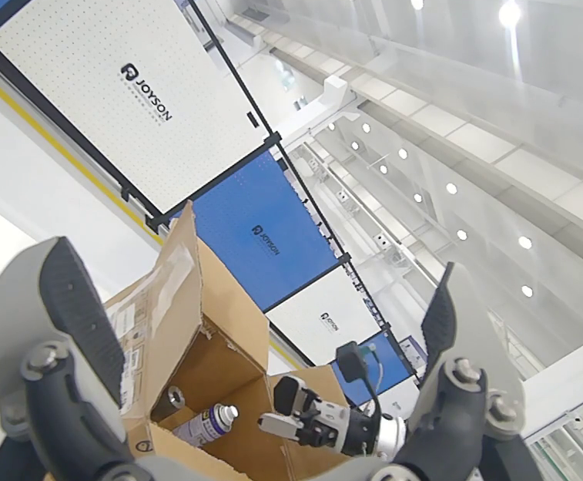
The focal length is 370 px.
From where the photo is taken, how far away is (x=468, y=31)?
603.3 centimetres

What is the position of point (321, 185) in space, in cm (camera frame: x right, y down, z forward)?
(67.8, -123.8, 837.2)

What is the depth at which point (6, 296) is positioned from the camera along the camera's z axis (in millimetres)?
79

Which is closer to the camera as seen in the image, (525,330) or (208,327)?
(208,327)

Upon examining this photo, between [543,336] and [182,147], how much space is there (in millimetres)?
7343

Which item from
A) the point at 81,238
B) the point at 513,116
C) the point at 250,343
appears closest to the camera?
the point at 250,343

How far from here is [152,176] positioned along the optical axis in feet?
8.447

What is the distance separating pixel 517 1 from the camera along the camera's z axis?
16.732ft

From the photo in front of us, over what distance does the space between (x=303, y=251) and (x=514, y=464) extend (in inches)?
131.15

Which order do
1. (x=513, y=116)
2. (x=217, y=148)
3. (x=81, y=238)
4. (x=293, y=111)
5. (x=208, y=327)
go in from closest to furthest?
(x=208, y=327), (x=81, y=238), (x=217, y=148), (x=513, y=116), (x=293, y=111)

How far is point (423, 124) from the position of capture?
7.512 metres

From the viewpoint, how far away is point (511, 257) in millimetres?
7171

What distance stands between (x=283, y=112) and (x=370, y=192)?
264.3 centimetres

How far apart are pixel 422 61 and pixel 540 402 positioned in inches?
244.47

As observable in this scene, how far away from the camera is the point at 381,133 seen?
8538mm

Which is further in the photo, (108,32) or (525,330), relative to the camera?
(525,330)

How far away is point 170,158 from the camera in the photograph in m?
2.542

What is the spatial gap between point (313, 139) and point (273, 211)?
6.147 meters

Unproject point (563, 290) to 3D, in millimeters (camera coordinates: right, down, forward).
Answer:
(4658, 856, 6477)

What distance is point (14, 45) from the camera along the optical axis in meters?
1.895

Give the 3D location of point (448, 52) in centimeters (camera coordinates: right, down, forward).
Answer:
(275.8, -331.0, 663.9)

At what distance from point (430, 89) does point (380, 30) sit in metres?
1.560

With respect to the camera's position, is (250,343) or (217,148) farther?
(217,148)
